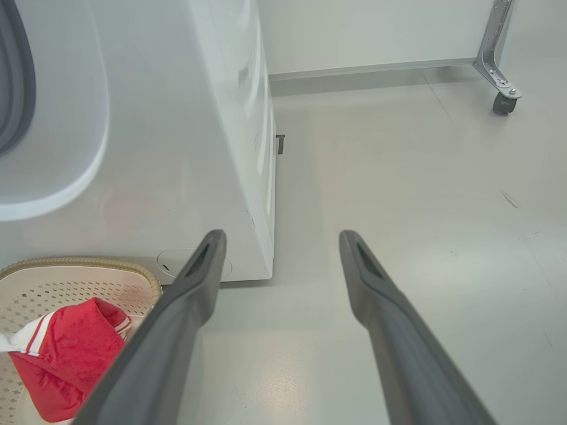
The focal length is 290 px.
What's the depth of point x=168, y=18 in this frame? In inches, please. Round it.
7 inches
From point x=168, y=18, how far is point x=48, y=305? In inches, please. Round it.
18 inches
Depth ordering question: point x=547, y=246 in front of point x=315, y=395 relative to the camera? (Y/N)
N
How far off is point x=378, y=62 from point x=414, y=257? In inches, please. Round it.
22 inches
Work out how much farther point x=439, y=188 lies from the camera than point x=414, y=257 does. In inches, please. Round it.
4 inches
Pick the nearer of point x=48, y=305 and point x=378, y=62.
Point x=48, y=305
